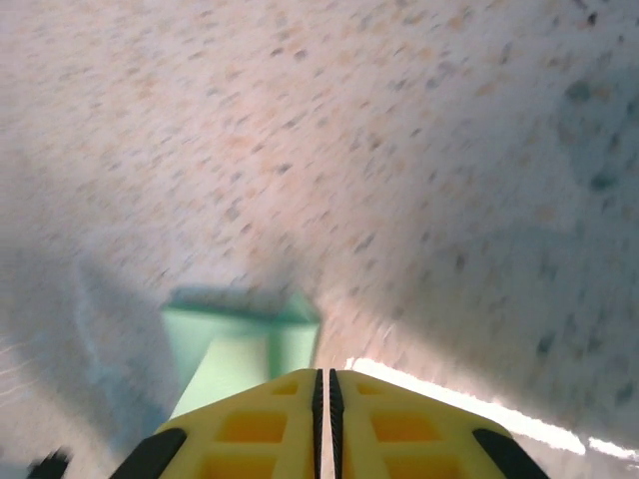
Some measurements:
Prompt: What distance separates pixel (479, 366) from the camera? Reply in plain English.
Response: From the lens, pixel (479, 366) is about 9.5 cm away.

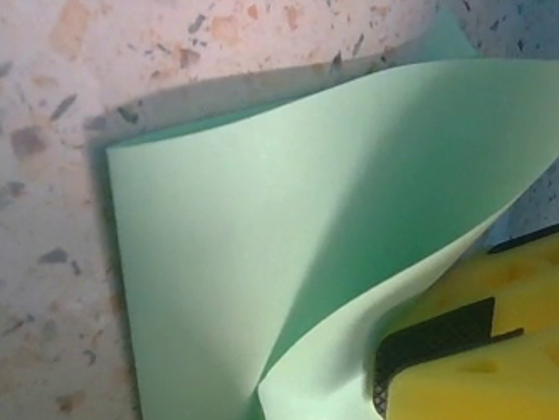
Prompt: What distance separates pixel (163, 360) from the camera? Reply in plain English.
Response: From the lens, pixel (163, 360) is about 7.8 cm away.

